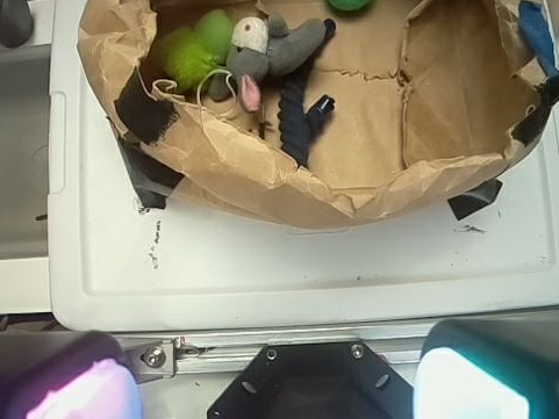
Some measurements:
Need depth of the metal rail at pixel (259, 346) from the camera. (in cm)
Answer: 28.0
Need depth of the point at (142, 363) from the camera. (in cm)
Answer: 27.5
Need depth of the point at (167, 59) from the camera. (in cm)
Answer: 26.8
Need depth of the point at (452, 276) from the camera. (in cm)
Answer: 28.5
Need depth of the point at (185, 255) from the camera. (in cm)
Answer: 28.8
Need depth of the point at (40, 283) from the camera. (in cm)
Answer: 29.0
